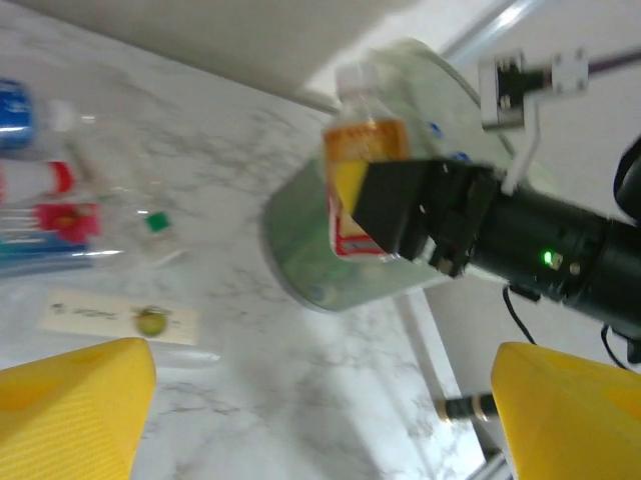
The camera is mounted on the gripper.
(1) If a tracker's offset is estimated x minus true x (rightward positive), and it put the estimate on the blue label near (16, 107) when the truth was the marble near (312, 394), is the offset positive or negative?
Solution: negative
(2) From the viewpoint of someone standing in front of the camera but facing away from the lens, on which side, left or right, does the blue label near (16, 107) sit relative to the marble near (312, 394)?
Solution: left
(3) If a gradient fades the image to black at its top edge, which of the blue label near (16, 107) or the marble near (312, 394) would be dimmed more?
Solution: the blue label
